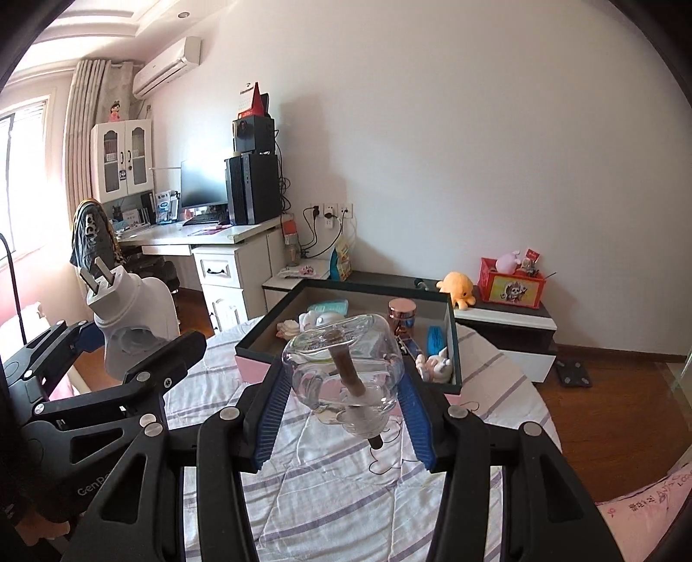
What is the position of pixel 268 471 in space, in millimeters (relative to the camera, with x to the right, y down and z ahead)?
(-74, 178, 221)

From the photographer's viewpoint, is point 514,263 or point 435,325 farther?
point 514,263

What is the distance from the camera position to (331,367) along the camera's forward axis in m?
0.097

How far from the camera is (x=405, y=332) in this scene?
0.417 m

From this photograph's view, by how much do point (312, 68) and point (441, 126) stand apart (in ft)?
2.696

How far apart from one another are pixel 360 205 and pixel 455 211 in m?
0.514

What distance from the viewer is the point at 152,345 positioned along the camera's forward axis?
12.4 centimetres

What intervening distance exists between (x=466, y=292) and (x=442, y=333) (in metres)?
0.808

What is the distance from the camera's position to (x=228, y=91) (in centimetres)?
130.6

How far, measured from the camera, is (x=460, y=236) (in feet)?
4.257

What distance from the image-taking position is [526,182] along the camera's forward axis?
1.052 metres

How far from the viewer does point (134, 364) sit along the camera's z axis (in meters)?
0.124

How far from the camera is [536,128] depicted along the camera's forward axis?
899mm

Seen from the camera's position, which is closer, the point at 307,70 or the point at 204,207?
the point at 307,70

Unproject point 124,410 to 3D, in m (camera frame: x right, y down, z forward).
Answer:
(-0.085, 0.045, 0.072)

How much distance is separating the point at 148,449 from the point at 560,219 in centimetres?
166.7

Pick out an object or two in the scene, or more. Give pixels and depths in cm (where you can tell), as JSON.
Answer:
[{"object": "copper-lidded jar", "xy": [402, 313], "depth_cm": 40.5}, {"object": "red box", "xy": [512, 289], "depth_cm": 110.8}, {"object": "clear glass bottle", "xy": [346, 376]}]

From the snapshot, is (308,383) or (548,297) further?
(548,297)
